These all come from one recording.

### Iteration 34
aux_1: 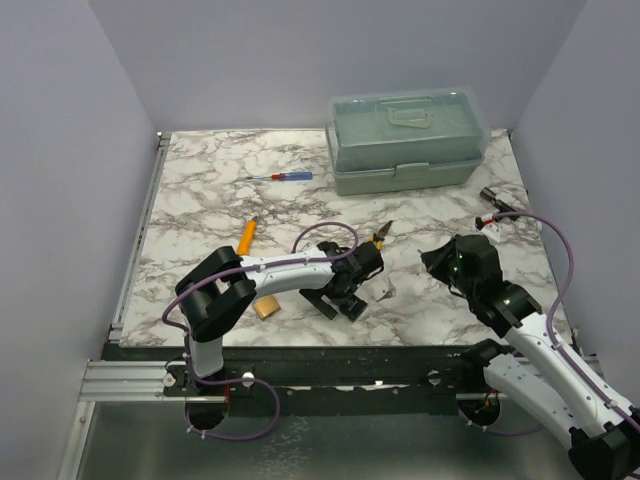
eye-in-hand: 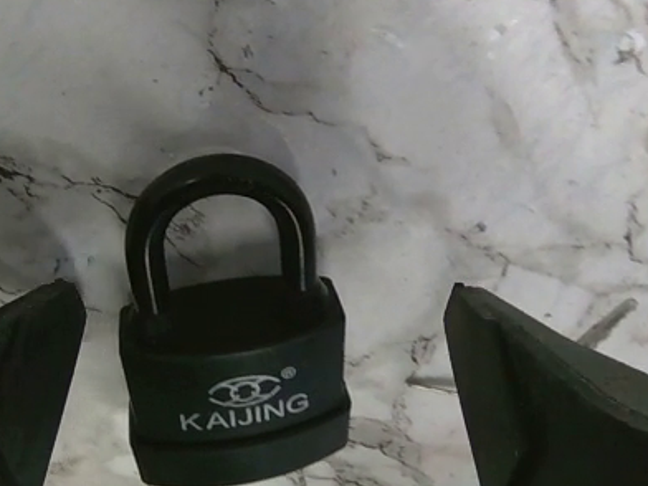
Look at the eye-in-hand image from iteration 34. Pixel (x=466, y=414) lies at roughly 14 cm from the camera.

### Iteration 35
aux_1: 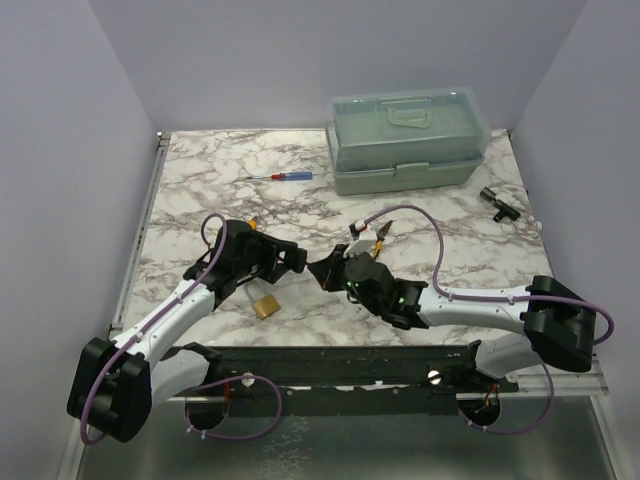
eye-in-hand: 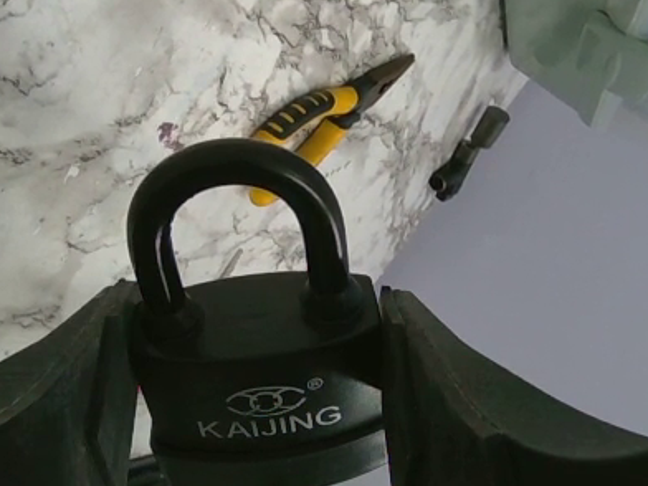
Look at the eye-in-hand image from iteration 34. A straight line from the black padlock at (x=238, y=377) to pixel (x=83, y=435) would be 7 cm long.
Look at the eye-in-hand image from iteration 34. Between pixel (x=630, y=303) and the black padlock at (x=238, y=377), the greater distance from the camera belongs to pixel (x=630, y=303).

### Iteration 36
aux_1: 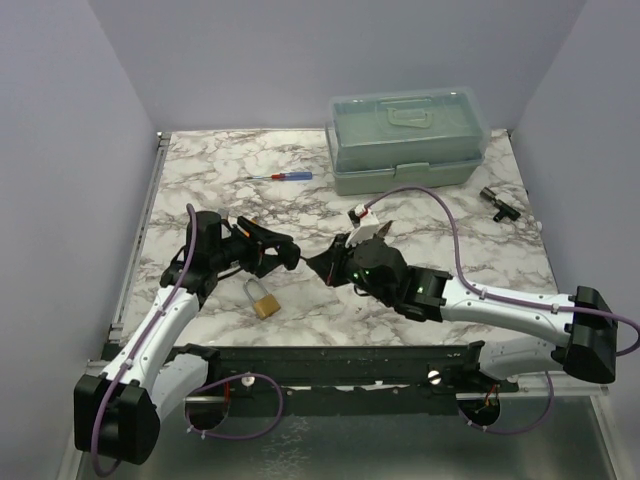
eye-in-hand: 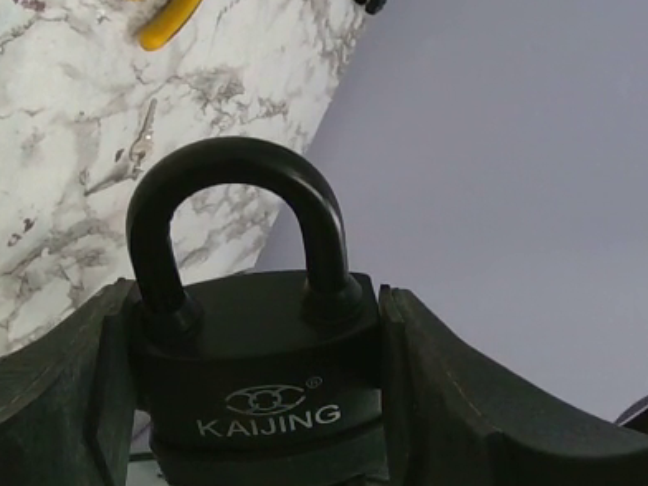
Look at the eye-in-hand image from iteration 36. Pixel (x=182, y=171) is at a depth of 11 cm.
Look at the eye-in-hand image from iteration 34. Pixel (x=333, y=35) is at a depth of 13 cm.
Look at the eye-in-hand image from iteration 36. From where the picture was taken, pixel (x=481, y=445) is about 7 cm away.
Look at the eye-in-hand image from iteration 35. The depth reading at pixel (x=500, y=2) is 54 cm.
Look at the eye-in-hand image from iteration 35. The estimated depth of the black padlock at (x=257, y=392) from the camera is 13 cm.
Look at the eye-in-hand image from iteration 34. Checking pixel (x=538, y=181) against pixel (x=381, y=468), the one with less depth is pixel (x=538, y=181).
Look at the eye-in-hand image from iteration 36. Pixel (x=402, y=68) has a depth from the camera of 83 cm.
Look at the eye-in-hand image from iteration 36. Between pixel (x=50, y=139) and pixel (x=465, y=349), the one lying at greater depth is pixel (x=50, y=139).
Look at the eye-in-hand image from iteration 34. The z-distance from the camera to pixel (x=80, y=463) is 20 cm.
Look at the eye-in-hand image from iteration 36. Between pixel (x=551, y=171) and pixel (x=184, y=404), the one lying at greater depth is pixel (x=551, y=171).
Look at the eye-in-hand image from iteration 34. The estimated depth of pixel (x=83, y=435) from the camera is 19 cm.
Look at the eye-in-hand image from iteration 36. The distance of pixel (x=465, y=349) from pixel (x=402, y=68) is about 77 cm.
